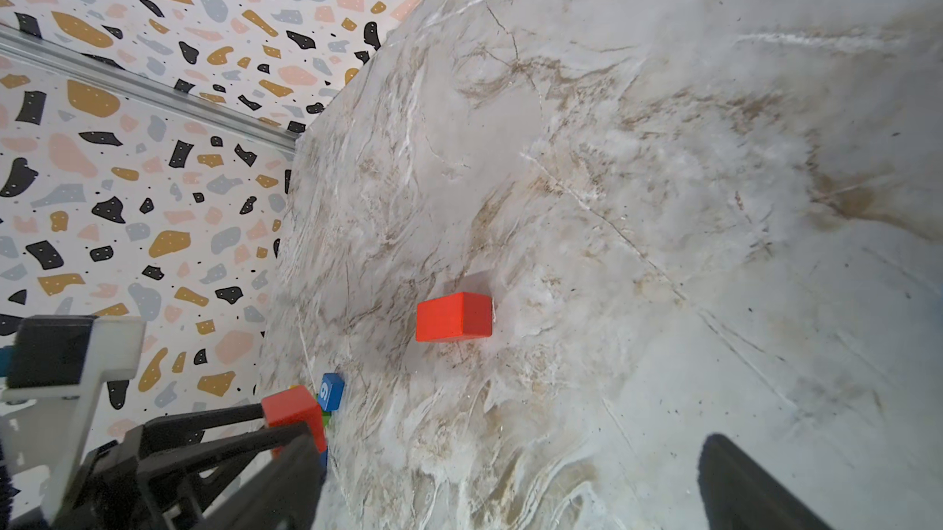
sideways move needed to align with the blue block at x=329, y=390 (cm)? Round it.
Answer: 20 centimetres to the left.
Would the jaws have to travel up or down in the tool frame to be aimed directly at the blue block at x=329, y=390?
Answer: Move the gripper down.
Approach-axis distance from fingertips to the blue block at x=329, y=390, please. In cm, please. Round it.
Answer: Still 26 centimetres.
